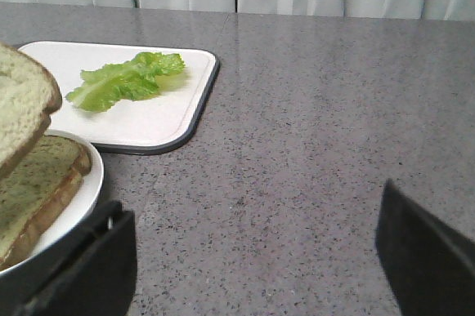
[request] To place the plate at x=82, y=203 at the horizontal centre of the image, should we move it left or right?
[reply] Right
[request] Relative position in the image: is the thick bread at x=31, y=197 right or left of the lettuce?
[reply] Left
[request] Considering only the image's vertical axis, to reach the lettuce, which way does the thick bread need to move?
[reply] Up
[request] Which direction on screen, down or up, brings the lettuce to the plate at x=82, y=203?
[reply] Down
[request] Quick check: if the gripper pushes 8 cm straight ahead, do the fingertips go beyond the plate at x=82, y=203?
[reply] No
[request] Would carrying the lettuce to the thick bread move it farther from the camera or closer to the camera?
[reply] Closer
